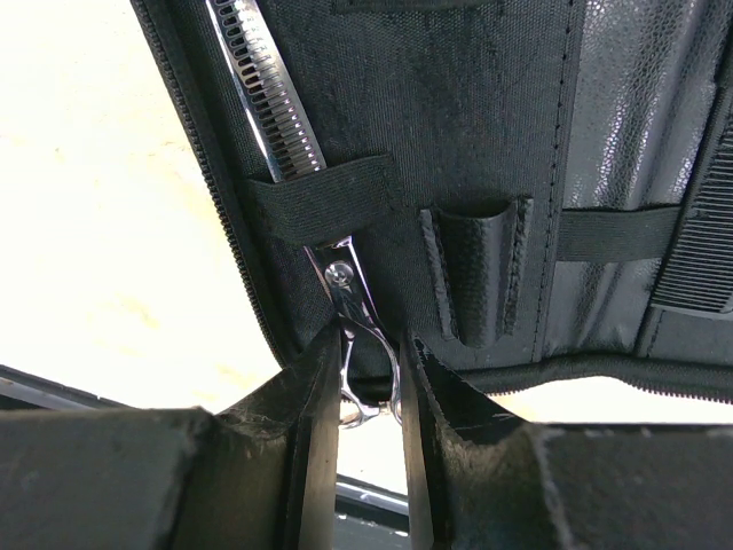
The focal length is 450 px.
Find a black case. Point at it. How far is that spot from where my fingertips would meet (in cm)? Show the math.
Where the fingertips would meet: pixel (371, 336), depth: about 14.9 cm
Black case: pixel (512, 143), depth: about 11.1 cm
Ahead = object depth - fingertip depth = 11.1 - 14.9 = -3.8 cm
Right of the fingertips: about 3.5 cm
Down from the fingertips: about -5.2 cm
Total distance = sqrt(ahead^2 + right^2 + down^2) = sqrt((-3.8)^2 + 3.5^2 + (-5.2)^2) = 7.3 cm
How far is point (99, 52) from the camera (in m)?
0.112
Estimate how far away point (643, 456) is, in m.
0.032
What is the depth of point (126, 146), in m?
0.128
